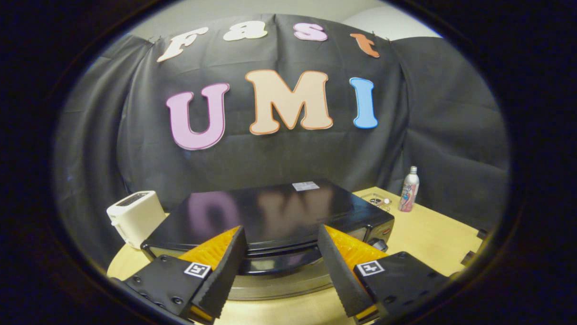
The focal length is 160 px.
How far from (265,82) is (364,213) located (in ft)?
1.97

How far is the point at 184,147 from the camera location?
0.53 m

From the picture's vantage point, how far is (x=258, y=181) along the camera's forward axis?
60.9 centimetres

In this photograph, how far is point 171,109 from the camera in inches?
19.36

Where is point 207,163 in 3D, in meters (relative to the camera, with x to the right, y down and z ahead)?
(-0.321, 0.001, 0.560)

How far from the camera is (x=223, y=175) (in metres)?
0.58

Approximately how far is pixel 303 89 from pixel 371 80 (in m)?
0.42

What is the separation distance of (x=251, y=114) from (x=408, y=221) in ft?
2.36

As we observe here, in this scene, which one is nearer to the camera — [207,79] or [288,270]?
[288,270]

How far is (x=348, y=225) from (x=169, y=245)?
21.1 centimetres

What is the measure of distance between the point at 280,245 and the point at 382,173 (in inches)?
32.15

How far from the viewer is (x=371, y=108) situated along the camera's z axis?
65.2 cm

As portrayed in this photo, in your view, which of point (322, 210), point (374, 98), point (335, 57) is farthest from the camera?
point (374, 98)

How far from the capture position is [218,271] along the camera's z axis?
61 mm

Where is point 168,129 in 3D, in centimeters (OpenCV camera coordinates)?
(-50.7, -16.9, 50.3)

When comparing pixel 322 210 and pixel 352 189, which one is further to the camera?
pixel 352 189

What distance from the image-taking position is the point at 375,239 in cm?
15.8

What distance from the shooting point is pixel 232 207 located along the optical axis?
0.22m

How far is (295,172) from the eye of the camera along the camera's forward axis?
0.63 m

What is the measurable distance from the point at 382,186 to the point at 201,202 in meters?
0.88

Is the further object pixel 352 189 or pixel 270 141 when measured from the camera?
pixel 352 189

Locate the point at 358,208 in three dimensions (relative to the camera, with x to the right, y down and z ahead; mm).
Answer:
(100, 74, 198)

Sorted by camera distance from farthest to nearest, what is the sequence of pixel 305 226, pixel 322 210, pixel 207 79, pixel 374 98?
pixel 374 98 → pixel 207 79 → pixel 322 210 → pixel 305 226
